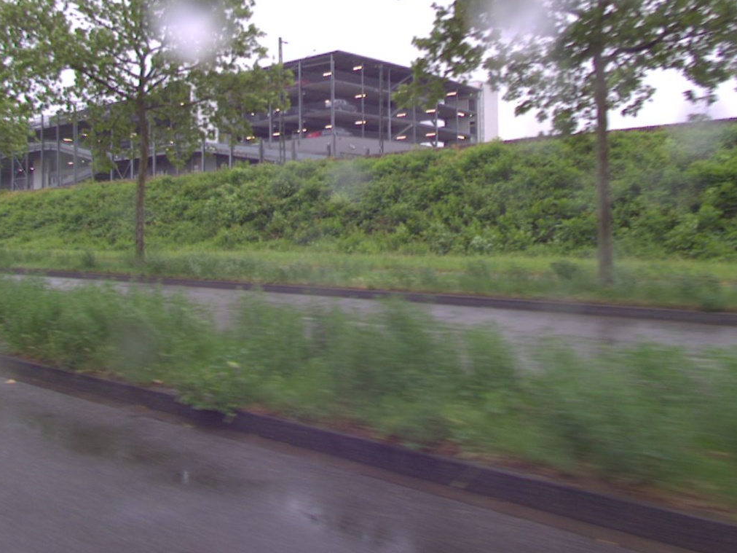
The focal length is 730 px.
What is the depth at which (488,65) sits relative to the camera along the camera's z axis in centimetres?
1716

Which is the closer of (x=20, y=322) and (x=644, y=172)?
(x=20, y=322)

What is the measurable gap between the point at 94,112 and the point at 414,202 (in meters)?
15.7

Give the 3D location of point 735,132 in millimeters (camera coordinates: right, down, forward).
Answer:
(14394, -5513, 29159)

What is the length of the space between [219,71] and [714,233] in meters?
16.8

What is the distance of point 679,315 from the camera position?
36.6 ft

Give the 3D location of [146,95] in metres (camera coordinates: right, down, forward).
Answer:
(-7.41, -5.83, 23.38)

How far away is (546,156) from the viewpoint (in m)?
34.0

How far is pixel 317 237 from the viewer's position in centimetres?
3496

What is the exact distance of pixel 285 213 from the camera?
40032 mm

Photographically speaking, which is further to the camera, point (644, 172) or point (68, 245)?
point (68, 245)

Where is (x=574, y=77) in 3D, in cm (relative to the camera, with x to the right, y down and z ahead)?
(448, -423, 1584)

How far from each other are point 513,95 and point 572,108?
5.17 feet

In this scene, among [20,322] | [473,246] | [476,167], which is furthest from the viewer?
[476,167]

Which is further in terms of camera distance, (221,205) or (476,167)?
(221,205)

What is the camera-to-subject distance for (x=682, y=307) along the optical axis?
1136cm

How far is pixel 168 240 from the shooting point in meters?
43.7

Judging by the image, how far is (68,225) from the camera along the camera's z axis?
5403 centimetres

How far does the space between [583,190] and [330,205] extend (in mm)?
12835

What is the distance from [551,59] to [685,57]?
3415 mm

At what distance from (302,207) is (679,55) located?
26402 mm

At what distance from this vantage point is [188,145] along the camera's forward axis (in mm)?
24824

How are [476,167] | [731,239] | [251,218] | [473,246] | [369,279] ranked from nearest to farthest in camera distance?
[369,279], [731,239], [473,246], [476,167], [251,218]
